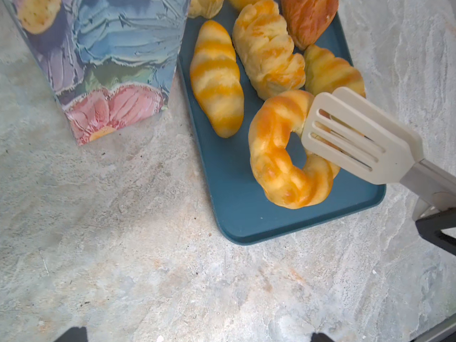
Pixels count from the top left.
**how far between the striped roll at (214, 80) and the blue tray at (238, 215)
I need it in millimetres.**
147 mm.

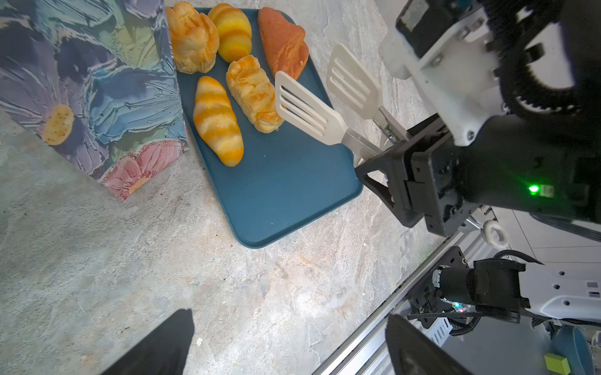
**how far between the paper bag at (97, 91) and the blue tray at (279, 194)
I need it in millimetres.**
241 mm.

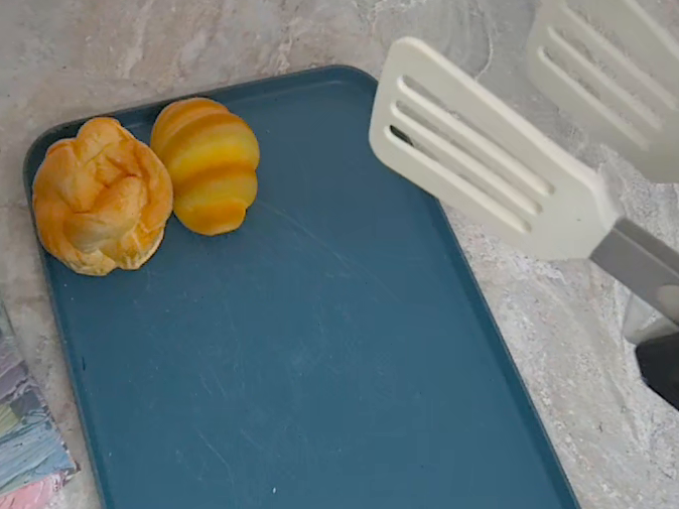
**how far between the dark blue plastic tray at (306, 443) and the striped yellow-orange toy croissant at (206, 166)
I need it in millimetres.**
170 mm.

